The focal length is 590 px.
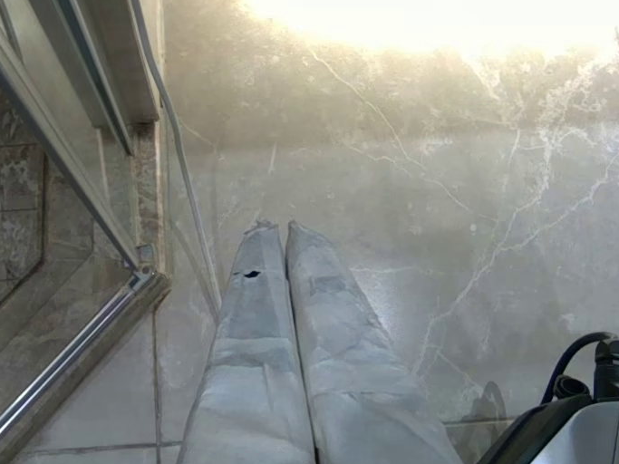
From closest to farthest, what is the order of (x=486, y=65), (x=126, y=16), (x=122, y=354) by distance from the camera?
(x=126, y=16) → (x=122, y=354) → (x=486, y=65)

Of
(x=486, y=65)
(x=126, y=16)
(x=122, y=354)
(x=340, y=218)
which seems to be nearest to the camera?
(x=126, y=16)

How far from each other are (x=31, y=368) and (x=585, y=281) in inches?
23.21

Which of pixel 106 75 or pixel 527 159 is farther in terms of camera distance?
pixel 527 159

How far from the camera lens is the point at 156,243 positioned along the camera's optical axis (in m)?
0.572

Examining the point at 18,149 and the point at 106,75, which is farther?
the point at 18,149

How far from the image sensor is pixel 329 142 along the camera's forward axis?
0.680m

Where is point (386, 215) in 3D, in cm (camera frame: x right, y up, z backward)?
(7.9, 1.8, -66.5)

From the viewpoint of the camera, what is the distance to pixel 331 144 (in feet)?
2.229

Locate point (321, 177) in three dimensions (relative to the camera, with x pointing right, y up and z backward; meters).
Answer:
(0.008, 0.060, -0.665)

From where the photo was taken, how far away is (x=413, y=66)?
733mm

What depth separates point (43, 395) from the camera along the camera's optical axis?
50.4 centimetres

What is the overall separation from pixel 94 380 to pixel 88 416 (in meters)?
0.035

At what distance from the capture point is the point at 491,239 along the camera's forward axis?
67.8 centimetres

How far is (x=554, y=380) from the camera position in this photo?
45.5 centimetres

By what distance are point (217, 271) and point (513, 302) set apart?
12.63 inches

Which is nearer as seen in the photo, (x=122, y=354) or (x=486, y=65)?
(x=122, y=354)

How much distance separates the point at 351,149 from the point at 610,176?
1.000 ft

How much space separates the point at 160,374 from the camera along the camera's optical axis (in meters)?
0.561

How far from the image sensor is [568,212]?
0.708 m

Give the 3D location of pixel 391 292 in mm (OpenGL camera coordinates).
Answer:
(82, -65, -638)

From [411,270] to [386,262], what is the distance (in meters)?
0.028

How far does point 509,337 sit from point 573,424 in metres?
0.262
